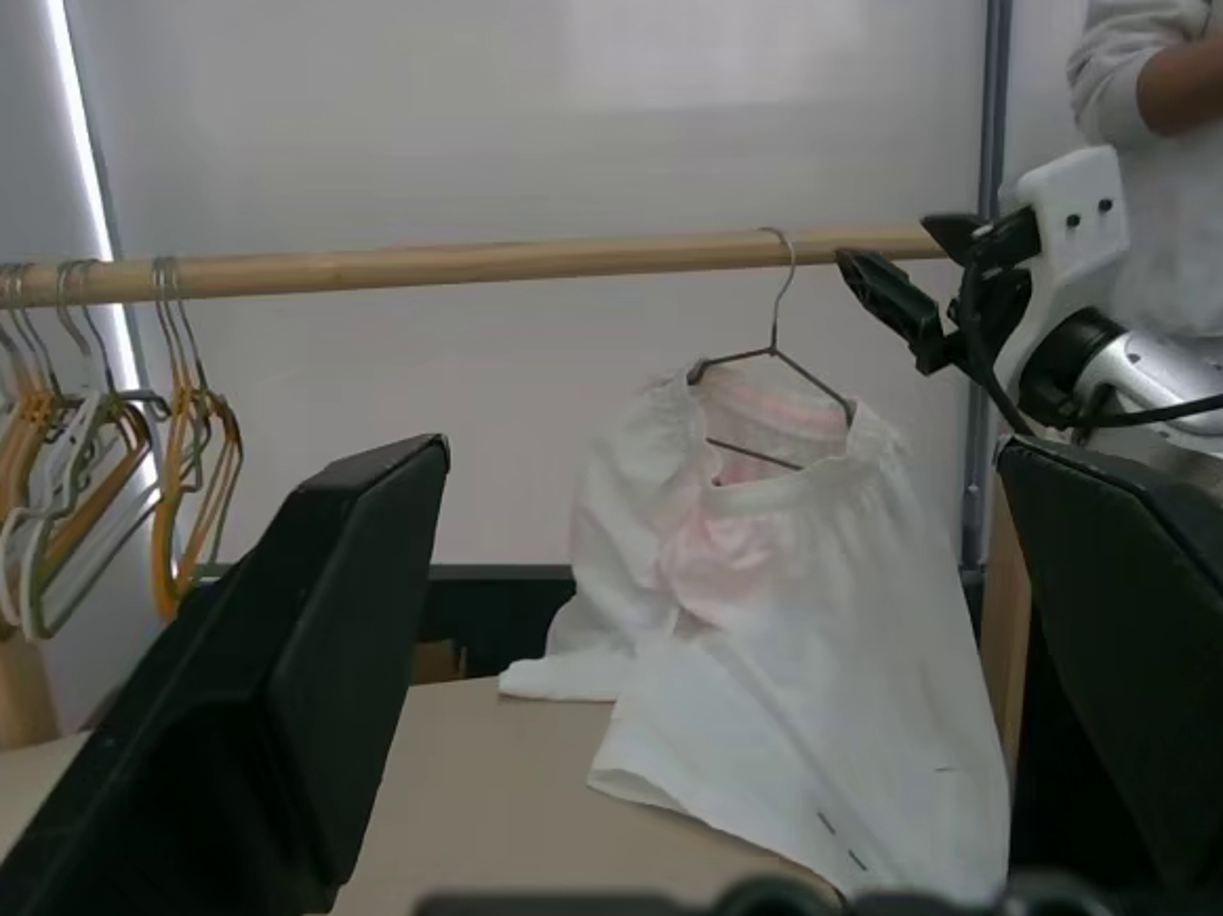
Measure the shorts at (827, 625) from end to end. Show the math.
Real size ≈ 36.5 cm
Edges: (572, 519), (984, 691)
Size in the image = √((984 − 572)² + (691 − 519)²) = 446 px
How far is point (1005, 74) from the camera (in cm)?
93.0
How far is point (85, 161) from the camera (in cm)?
97.4
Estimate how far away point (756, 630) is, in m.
0.613
